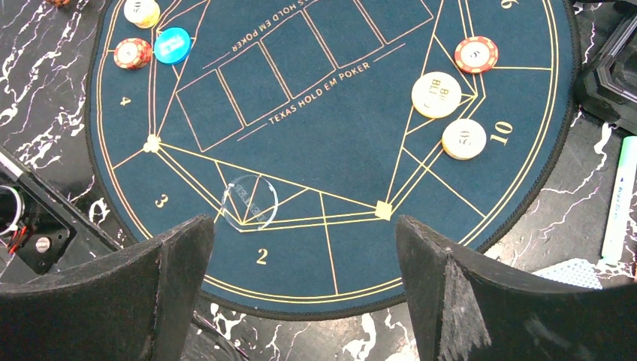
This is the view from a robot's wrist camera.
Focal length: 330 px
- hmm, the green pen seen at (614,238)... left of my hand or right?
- right
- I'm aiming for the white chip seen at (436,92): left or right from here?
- right
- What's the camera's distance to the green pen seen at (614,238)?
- about 30 centimeters
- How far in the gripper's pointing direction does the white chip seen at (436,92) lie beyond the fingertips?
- about 21 centimeters
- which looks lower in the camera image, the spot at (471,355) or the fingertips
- the spot at (471,355)
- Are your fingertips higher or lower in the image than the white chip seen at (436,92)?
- lower
